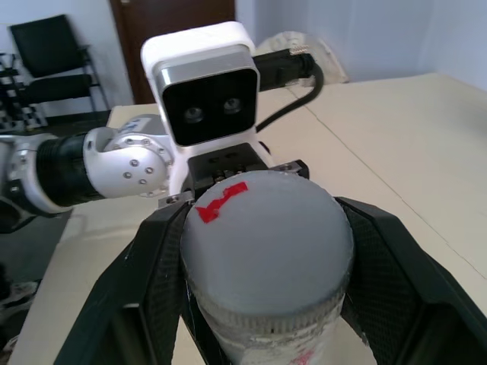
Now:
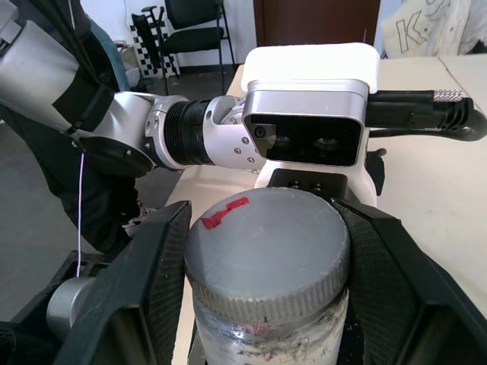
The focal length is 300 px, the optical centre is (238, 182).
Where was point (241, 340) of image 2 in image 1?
moved
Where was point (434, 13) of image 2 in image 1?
hidden
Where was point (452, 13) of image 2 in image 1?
hidden
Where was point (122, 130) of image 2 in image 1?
out of view
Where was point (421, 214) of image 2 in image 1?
hidden
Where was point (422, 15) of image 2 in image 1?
hidden
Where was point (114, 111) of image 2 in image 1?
out of view
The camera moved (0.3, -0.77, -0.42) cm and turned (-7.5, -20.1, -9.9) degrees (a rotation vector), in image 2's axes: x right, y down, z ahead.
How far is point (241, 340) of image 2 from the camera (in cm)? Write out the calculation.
Same point in image 1: it moved, so can't triangulate
Depth ≈ 7.7 cm
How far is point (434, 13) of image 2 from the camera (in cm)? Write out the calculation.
Same point in image 1: hidden, so can't triangulate
Depth ≈ 107.3 cm
